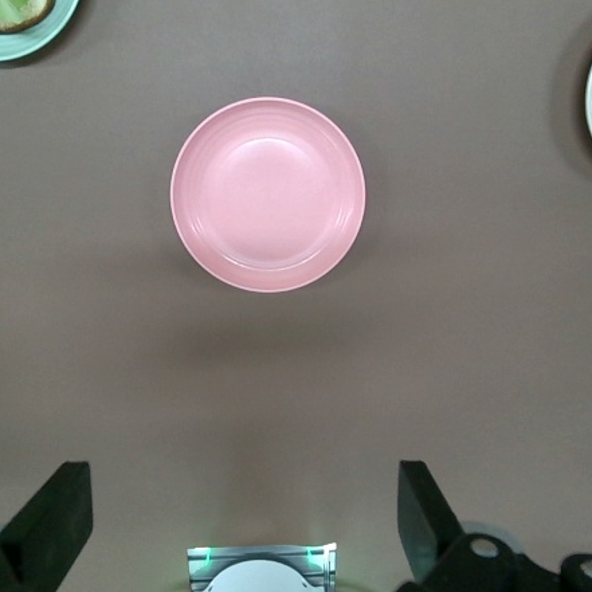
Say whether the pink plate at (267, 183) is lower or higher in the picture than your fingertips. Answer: Higher
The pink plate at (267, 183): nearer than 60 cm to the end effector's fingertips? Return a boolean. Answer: True
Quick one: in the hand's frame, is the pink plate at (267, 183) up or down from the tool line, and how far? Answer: Up 12.5 cm
